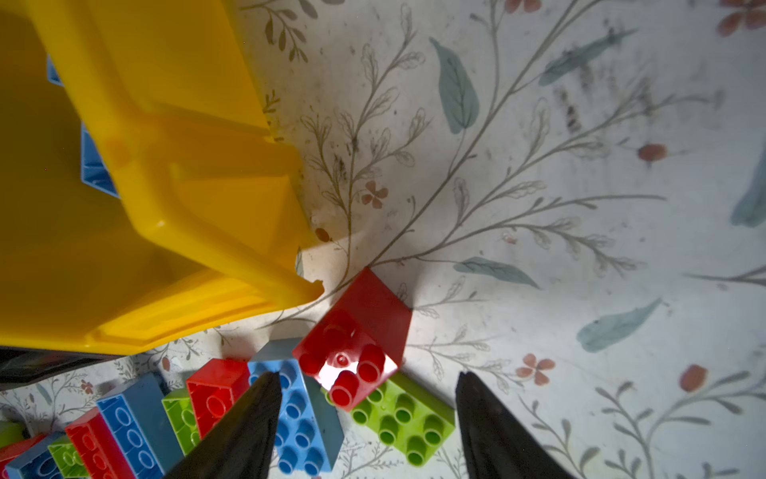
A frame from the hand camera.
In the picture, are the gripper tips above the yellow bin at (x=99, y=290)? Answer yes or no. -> No.
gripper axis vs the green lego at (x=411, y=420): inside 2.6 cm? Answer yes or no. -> No.
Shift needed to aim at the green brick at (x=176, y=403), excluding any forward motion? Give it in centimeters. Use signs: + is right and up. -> [-13.2, -8.8]
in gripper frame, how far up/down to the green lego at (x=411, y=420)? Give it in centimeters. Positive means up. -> -4.2
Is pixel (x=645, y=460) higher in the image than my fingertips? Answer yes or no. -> No.
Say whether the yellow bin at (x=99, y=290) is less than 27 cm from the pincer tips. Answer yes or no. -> Yes.
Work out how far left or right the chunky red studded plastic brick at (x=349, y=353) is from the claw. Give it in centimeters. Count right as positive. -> -0.9
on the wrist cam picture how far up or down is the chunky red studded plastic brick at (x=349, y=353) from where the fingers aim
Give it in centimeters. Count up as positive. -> 0.8
